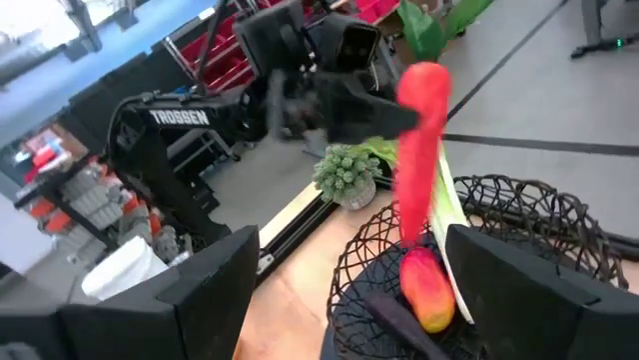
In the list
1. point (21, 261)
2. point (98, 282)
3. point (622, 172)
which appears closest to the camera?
point (622, 172)

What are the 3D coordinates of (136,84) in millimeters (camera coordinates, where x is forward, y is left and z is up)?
(3942, 2273, 1200)

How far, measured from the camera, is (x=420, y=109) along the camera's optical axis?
24.2 cm

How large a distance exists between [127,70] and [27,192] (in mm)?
2406

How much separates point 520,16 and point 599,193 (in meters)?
2.498

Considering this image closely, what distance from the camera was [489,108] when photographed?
7.352ft

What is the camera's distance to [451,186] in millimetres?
445

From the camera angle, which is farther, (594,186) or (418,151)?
(594,186)

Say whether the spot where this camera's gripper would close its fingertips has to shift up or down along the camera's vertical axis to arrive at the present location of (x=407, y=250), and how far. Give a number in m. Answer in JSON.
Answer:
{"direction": "down", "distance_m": 0.091}

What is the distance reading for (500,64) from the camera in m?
2.606

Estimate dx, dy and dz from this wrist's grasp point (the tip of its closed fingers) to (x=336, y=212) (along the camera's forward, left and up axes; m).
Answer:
(0.650, -0.028, -0.053)

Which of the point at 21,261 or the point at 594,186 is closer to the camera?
the point at 594,186

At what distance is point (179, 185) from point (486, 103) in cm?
232.9

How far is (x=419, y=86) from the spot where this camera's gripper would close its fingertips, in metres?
0.171

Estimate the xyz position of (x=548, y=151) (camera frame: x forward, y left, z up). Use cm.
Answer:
(167.2, -119.3, 16.0)

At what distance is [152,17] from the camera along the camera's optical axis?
406.0 centimetres

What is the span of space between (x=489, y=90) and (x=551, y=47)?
567 mm

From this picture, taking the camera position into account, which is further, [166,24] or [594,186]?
[166,24]

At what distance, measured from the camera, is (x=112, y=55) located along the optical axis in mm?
3989

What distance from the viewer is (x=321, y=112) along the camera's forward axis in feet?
0.909

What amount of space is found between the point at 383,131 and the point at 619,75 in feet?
7.622

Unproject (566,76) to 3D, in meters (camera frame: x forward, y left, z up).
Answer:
(2.050, -1.581, 0.678)

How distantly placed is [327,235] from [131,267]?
186.9 centimetres

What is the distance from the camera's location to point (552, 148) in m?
1.672

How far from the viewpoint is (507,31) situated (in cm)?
299.7

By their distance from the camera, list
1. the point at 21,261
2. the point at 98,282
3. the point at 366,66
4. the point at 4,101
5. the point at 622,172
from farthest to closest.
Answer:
the point at 21,261 > the point at 4,101 > the point at 98,282 > the point at 622,172 > the point at 366,66

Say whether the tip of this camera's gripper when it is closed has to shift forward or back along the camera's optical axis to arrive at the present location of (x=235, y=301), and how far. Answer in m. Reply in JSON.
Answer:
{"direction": "back", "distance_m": 0.025}
